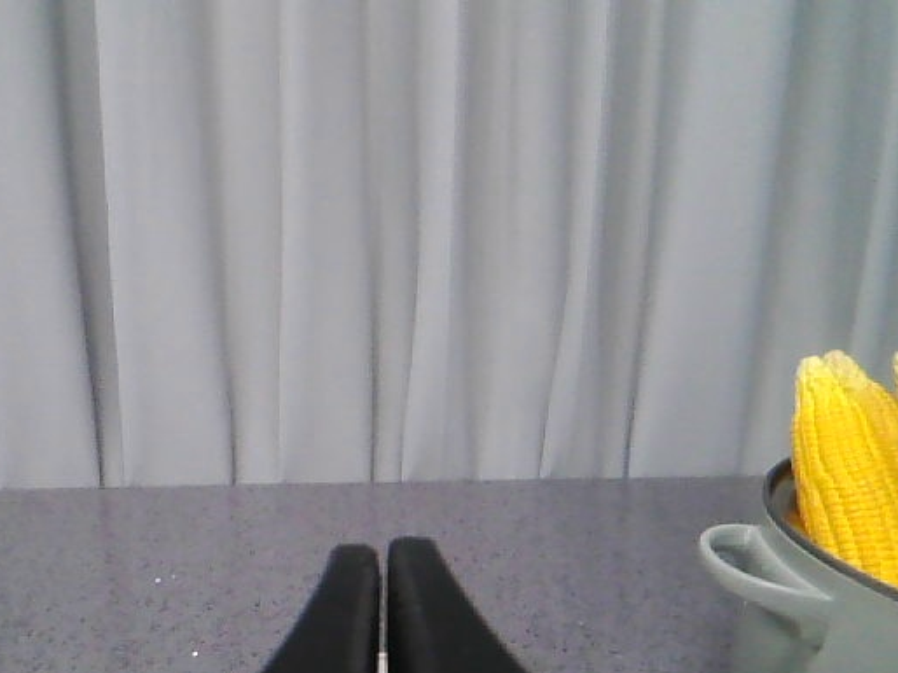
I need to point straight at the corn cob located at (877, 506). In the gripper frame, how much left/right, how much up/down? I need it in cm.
The gripper should go 23.3cm to the right and 12.8cm down.

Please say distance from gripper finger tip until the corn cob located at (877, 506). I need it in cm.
36.4cm in a straight line.

